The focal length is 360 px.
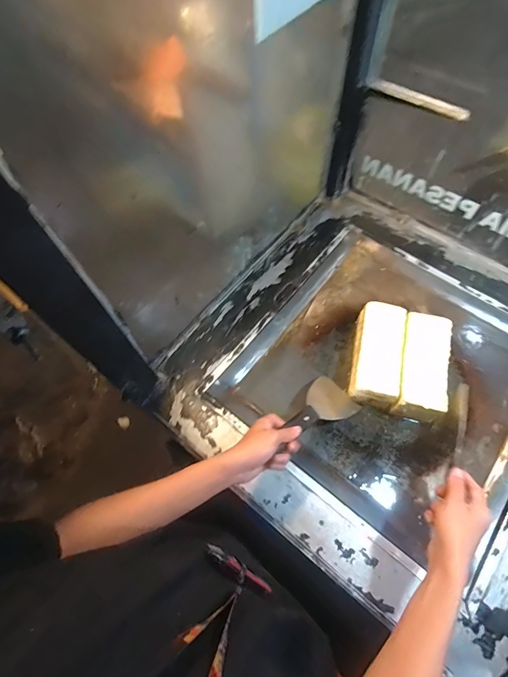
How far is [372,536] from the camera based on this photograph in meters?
0.568

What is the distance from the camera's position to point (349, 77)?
0.653 meters

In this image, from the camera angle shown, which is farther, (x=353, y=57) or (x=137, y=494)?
(x=353, y=57)

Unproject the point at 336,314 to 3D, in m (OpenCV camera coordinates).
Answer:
(0.174, -0.051, 0.768)

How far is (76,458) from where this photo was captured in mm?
1464

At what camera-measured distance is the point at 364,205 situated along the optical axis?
0.894 meters

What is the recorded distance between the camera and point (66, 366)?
1535 millimetres

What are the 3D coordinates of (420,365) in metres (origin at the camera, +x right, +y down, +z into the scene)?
(0.292, 0.047, 0.639)

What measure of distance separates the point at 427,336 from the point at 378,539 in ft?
1.153

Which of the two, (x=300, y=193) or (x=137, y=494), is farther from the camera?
(x=300, y=193)

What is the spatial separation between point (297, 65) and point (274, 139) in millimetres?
223

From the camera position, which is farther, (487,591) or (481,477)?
(481,477)

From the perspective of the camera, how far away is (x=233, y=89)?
1.097 m

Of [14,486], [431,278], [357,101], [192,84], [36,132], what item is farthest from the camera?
[14,486]

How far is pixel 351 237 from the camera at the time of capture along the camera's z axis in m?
0.849

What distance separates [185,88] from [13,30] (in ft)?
2.453

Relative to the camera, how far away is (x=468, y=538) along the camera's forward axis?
1.457 ft

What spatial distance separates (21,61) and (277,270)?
1.782ft

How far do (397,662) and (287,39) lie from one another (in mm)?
1390

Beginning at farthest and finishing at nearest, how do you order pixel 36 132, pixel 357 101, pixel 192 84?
pixel 192 84 → pixel 357 101 → pixel 36 132

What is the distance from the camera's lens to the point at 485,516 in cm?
47.2

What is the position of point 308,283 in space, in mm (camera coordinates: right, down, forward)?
(120, -121, 797)

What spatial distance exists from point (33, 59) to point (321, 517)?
694 millimetres
